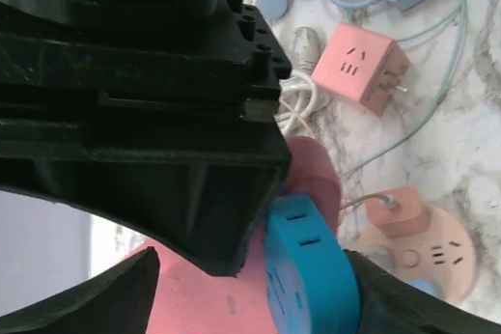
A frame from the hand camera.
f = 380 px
> i wonder if the pink socket block at (363, 63) is wider than 4 cm
Yes or no?
yes
> depth of the pink socket block at (363, 63)
33.1 cm
